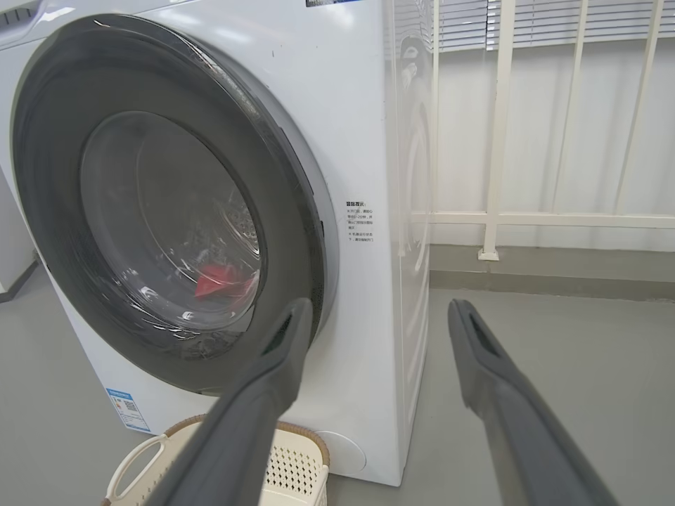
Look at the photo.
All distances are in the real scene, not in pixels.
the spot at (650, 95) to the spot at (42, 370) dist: 83.7in
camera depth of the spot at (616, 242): 49.7in
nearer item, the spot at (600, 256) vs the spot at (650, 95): the spot at (650, 95)
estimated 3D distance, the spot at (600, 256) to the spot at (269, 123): 54.8in
